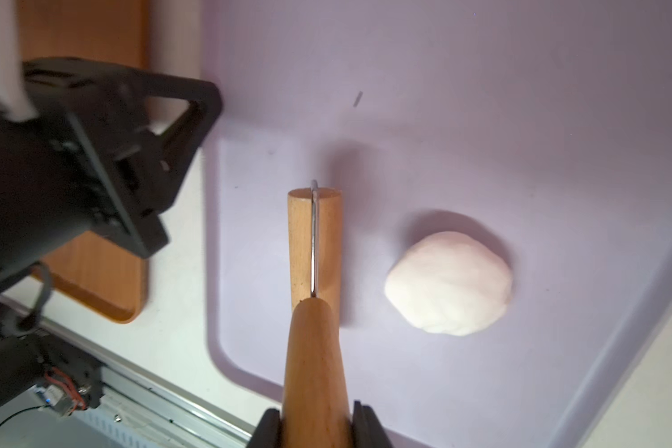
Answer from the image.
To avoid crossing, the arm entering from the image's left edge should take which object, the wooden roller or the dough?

The wooden roller.

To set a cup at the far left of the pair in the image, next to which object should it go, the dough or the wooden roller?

The wooden roller.

